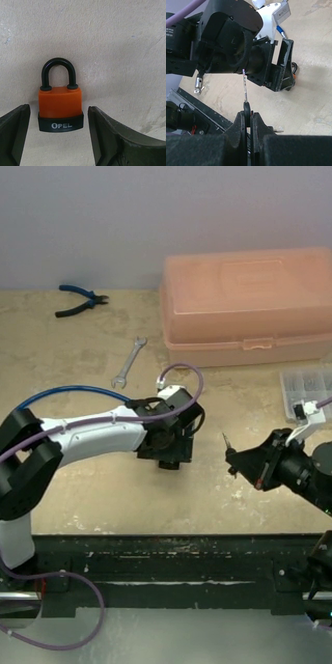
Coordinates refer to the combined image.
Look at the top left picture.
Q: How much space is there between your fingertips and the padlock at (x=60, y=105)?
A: 0.009 metres
